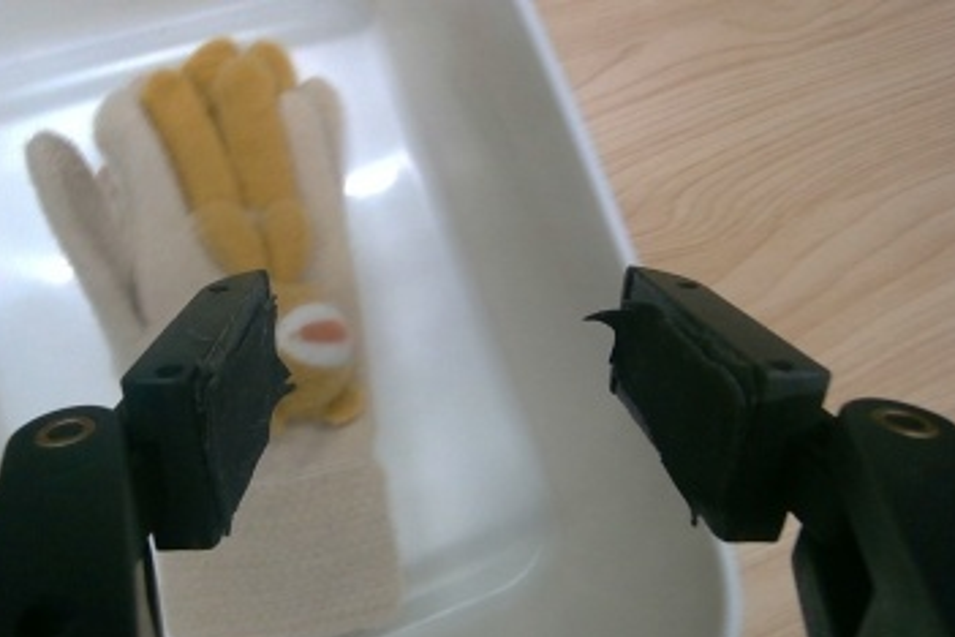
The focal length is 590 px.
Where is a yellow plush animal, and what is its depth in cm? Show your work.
Position in the image: (210, 102)
Edges: (201, 50), (356, 416)
Apparent size = sqrt((356 - 201)**2 + (416 - 50)**2) = 397 px
Real size ~ 13.7 cm
Distance = focal length * real size / apparent size = 590 * 13.7 / 397 = 20.4 cm
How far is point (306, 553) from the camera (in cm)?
20.1
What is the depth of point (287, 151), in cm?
19.9
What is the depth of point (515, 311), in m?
0.238
